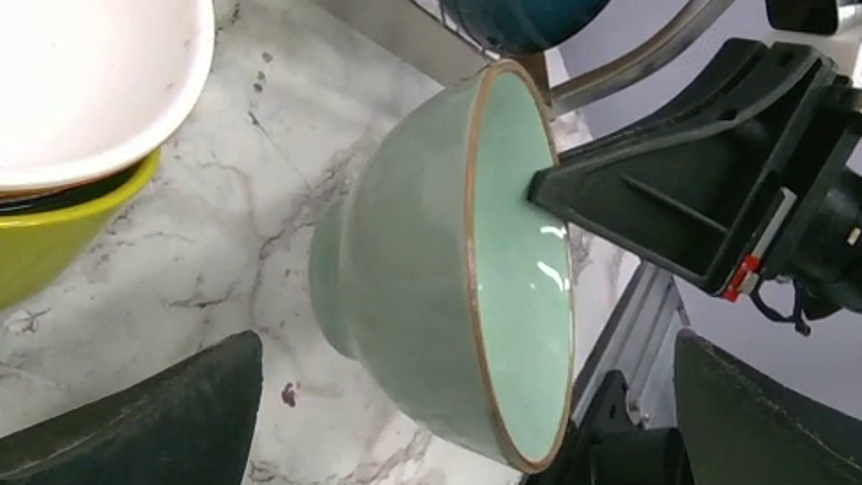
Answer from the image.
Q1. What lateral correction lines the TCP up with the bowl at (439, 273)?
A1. Left by 0.6 centimetres.

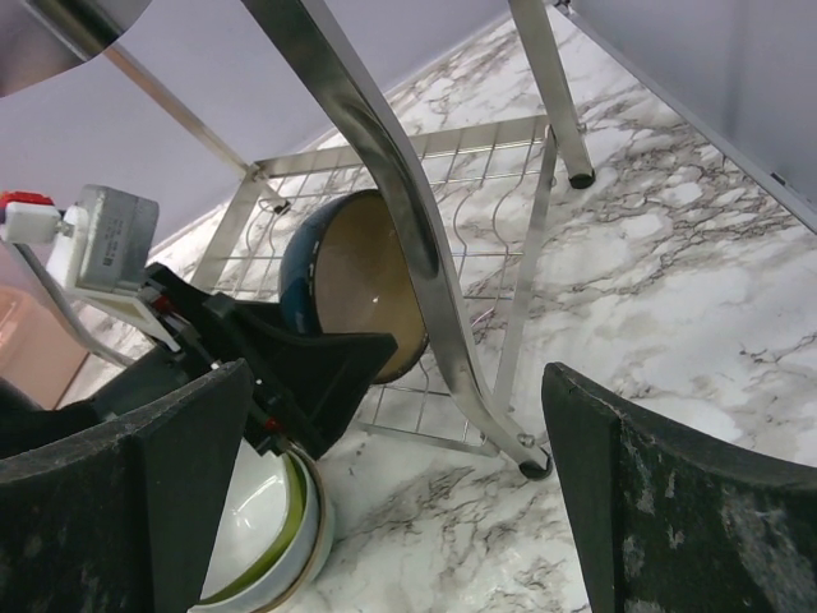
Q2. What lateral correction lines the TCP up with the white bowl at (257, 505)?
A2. Left by 11.3 centimetres.

